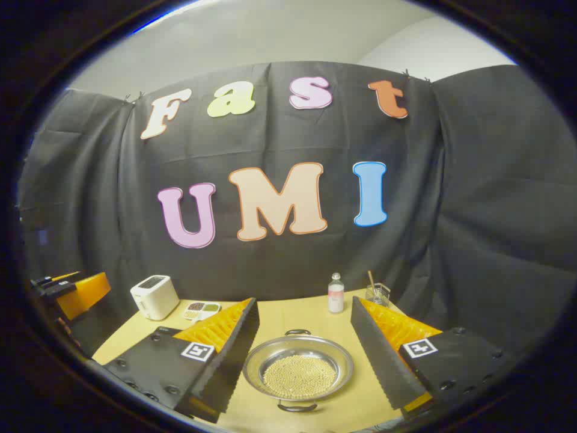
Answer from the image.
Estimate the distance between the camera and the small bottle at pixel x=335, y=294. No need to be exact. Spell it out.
sixty-five centimetres
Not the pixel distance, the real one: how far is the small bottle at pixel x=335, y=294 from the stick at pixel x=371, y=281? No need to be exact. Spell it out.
seventeen centimetres
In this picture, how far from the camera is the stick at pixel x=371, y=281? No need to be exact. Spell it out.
sixty-nine centimetres
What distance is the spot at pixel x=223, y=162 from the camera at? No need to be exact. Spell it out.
seventy-four centimetres
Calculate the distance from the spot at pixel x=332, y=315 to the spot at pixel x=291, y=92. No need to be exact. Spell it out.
one hundred ten centimetres
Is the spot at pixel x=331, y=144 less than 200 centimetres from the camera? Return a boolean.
true
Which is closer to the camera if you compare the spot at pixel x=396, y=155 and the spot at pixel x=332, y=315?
the spot at pixel x=332, y=315
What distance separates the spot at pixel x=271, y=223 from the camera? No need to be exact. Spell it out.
seventy-seven centimetres
